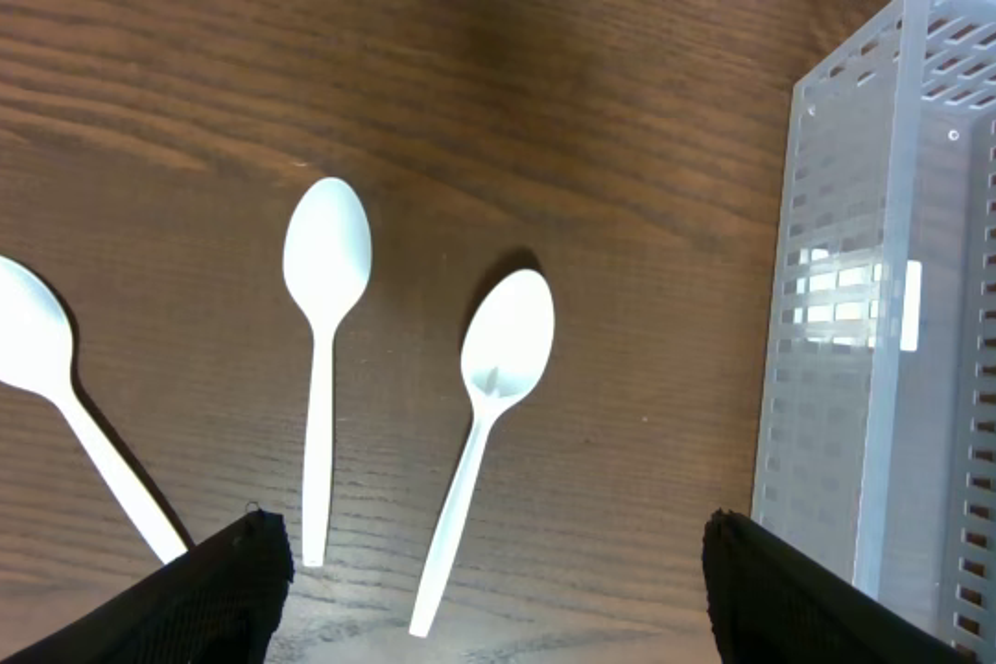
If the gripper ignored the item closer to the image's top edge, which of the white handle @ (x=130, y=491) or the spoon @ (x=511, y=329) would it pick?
the white handle
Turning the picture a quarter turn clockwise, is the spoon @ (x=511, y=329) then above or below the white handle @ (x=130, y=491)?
below
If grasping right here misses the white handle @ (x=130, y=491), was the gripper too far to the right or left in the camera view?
right
